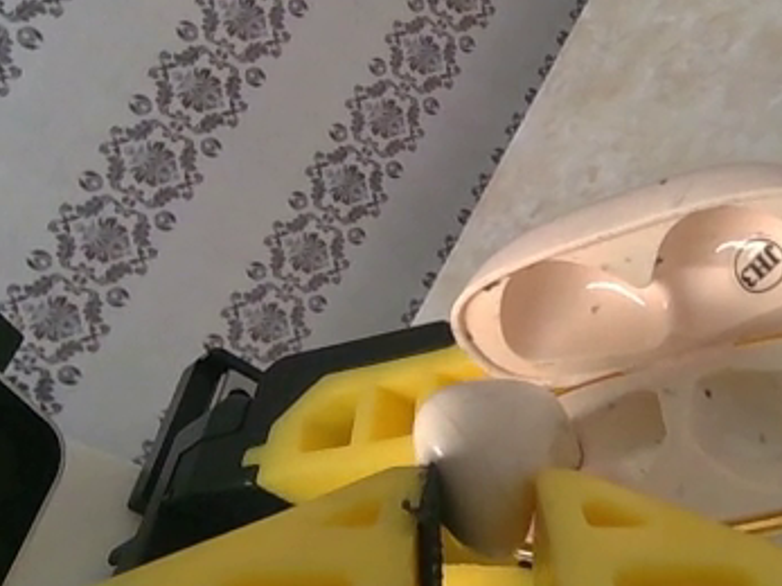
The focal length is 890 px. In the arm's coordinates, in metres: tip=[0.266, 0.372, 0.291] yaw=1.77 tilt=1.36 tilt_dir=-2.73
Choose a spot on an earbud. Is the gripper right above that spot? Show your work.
Earbud: at (490, 433)
Where the gripper would land: (488, 513)
Gap right in the picture ≈ 0.006 m
Gap up in the picture ≈ 0.005 m
Picture right, in the arm's axes = (cos(yaw), sin(yaw)) = (cos(1.77), sin(1.77)) = (-0.198, 0.980)
Picture up, in the arm's axes = (-sin(yaw), cos(yaw)) = (-0.980, -0.198)
Move = gap right · picture right + gap up · picture up = 0.006 · (-0.198, 0.980) + 0.005 · (-0.980, -0.198) = (-0.006, 0.005) m
Goal = tip + move = (0.266, 0.372) + (-0.006, 0.005) = (0.260, 0.377) m
Distance to move = √((-0.006)² + 0.005²) = 0.008 m
Lined up (within 0.02 m)? 0.008 < 0.02, so yes
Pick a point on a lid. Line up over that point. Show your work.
Lid: at (600, 305)
Where the gripper would land: (488, 513)
Gap right in the picture ≈ 0.012 m
Gap up in the picture ≈ 0.025 m
Picture right, in the arm's axes = (cos(yaw), sin(yaw)) = (cos(1.77), sin(1.77)) = (-0.198, 0.980)
Picture up, in the arm's axes = (-sin(yaw), cos(yaw)) = (-0.980, -0.198)
Move = gap right · picture right + gap up · picture up = 0.012 · (-0.198, 0.980) + 0.025 · (-0.980, -0.198) = (-0.027, 0.007) m
Goal = tip + move = (0.266, 0.372) + (-0.027, 0.007) = (0.239, 0.379) m
Distance to move = √((-0.027)² + 0.007²) = 0.028 m
Lined up to begin with (within 0.02 m)? 0.028 ≥ 0.02, so no
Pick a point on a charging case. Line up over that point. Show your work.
Charging case: at (665, 305)
Where the gripper would land: (488, 513)
Gap right in the picture ≈ 0.018 m
Gap up in the picture ≈ 0.025 m
Picture right, in the arm's axes = (cos(yaw), sin(yaw)) = (cos(1.77), sin(1.77)) = (-0.198, 0.980)
Picture up, in the arm's axes = (-sin(yaw), cos(yaw)) = (-0.980, -0.198)
Move = gap right · picture right + gap up · picture up = 0.018 · (-0.198, 0.980) + 0.025 · (-0.980, -0.198) = (-0.028, 0.013) m
Goal = tip + move = (0.266, 0.372) + (-0.028, 0.013) = (0.238, 0.385) m
Distance to move = √((-0.028)² + 0.013²) = 0.031 m
Lined up to begin with (within 0.02 m)? 0.031 ≥ 0.02, so no
